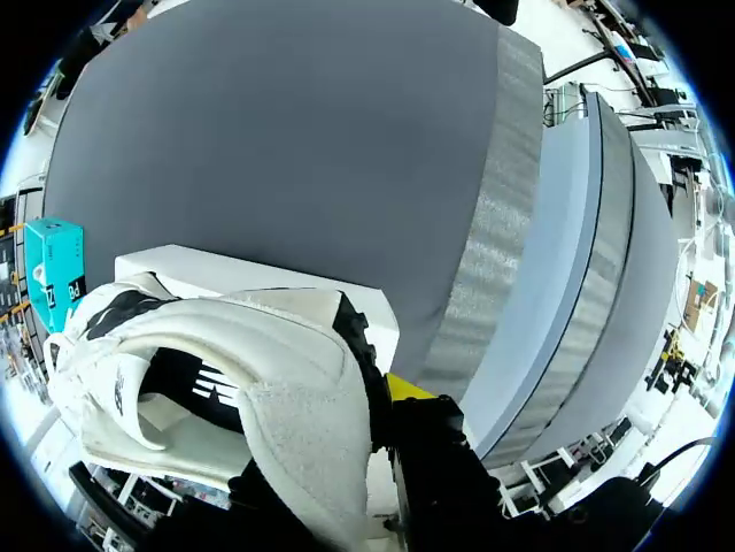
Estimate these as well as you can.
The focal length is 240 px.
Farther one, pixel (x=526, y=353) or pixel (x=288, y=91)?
pixel (x=526, y=353)
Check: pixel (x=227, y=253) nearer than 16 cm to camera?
no
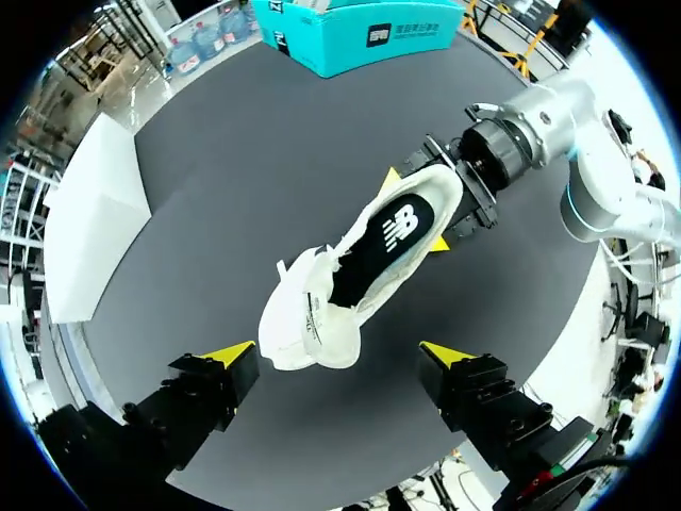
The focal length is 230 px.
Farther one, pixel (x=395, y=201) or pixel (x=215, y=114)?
pixel (x=215, y=114)
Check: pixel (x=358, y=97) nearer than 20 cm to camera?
no
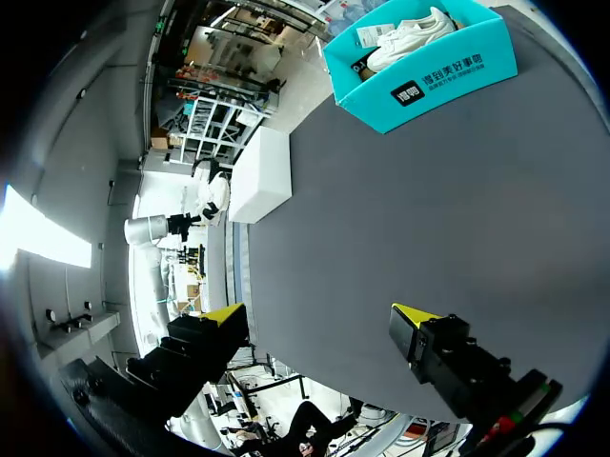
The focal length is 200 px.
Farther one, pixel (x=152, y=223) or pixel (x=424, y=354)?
pixel (x=152, y=223)
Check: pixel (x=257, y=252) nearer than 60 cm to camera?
no
